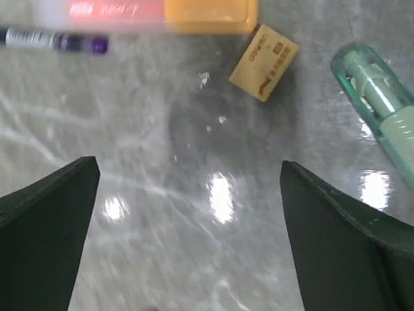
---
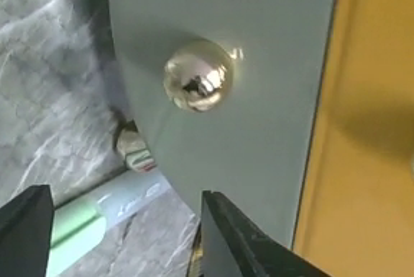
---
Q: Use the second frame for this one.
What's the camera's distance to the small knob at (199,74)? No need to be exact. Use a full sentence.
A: Looking through the camera, the small knob at (199,74) is about 17cm away.
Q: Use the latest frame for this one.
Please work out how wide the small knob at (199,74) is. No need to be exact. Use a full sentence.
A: The estimated width of the small knob at (199,74) is 2cm.
